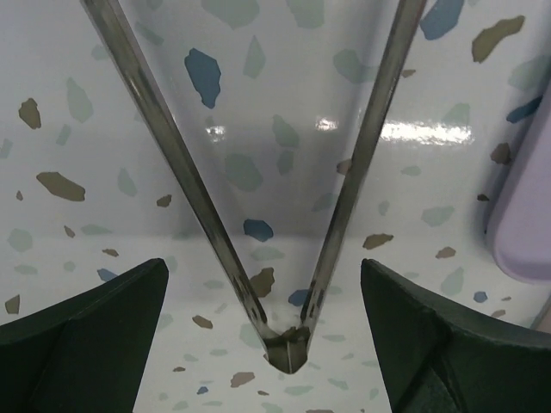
Prompt: Depth of the point at 532,82 from the viewer? Use millimetres. No need to be exact.
Response: About 129 millimetres.

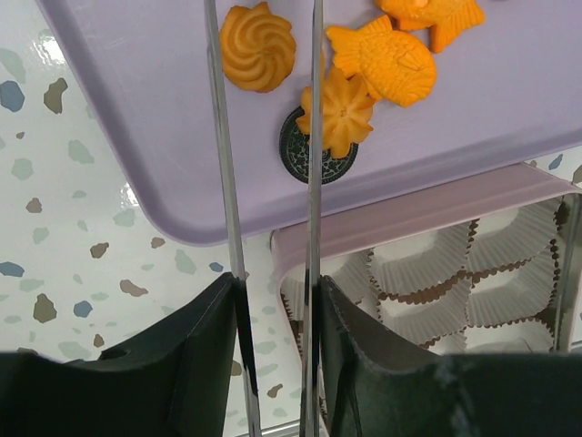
Prompt: Depth of the point at 165,386 from the viewer? Use millimetres. No need to be exact.
Response: About 62 millimetres.

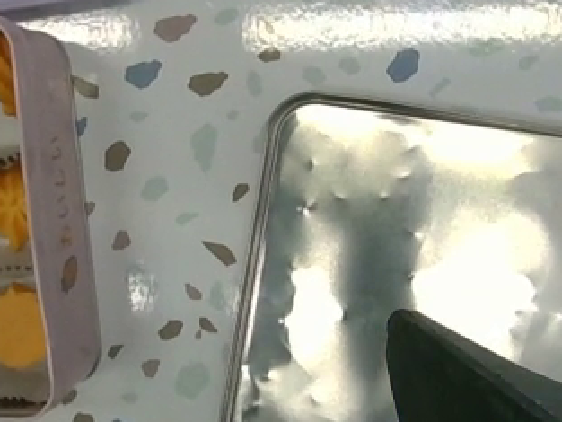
Prompt: Depth of the point at 119,358 from the viewer? Use millimetres. No need to be exact.
Response: About 354 millimetres.

